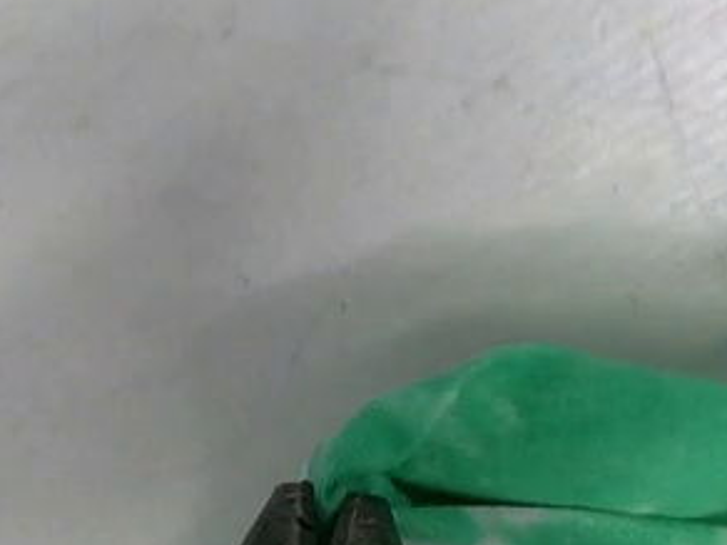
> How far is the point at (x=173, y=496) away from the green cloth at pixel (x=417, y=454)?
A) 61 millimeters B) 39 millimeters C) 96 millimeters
A)
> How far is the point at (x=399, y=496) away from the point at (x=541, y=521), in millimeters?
24 millimeters
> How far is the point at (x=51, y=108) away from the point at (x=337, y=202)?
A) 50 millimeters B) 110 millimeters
A)
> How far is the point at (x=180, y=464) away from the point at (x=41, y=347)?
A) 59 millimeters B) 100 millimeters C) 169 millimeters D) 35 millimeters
D)
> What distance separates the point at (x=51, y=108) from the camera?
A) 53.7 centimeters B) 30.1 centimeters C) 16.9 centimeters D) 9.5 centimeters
C)
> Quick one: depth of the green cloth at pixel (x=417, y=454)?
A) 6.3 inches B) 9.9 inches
A)
